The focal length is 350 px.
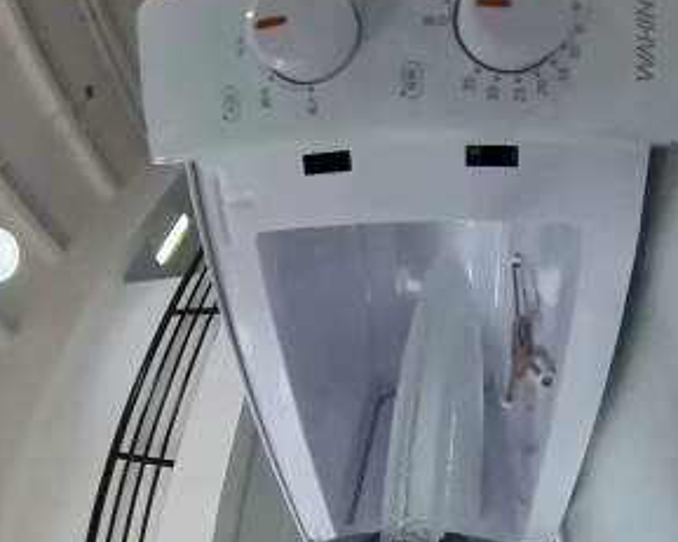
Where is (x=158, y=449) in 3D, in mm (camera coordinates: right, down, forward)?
(-1452, 1255, 2467)

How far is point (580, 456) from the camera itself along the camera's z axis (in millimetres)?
182

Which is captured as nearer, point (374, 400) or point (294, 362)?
point (294, 362)

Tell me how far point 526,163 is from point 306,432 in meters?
0.21

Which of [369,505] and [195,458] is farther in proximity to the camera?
[195,458]

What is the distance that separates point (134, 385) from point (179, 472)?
0.91m

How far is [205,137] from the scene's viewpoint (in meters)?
0.16

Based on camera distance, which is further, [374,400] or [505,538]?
[374,400]

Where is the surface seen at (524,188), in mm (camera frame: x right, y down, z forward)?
(84, -43, 157)

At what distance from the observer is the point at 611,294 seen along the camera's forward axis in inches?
6.10

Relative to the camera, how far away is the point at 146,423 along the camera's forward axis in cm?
260.7

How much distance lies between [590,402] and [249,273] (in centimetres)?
21.8

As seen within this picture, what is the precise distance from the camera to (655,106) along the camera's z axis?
10.5 cm

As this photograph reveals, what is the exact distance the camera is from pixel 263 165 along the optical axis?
0.612ft

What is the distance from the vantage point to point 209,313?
3207mm

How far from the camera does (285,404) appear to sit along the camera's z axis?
0.22 meters

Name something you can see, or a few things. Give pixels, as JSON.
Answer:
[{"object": "control panel", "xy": [428, 41]}]

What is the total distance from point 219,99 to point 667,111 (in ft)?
0.58
